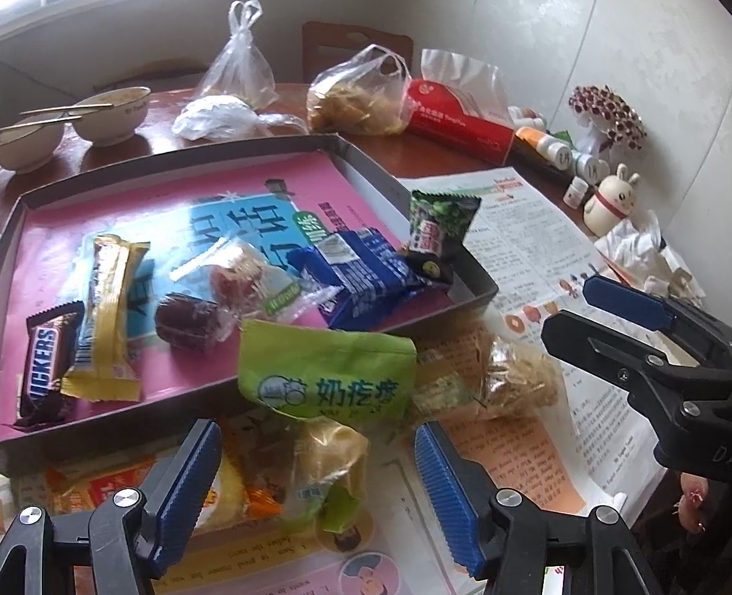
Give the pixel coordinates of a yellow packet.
column 224, row 498

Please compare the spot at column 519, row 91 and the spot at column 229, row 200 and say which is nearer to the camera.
the spot at column 229, row 200

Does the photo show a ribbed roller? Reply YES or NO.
NO

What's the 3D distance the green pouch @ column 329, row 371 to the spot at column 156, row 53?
about 129.4 centimeters

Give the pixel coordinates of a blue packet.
column 358, row 278

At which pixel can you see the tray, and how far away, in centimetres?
column 474, row 278, 22.7 centimeters

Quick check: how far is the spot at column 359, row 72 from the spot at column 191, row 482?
about 50.3 centimeters

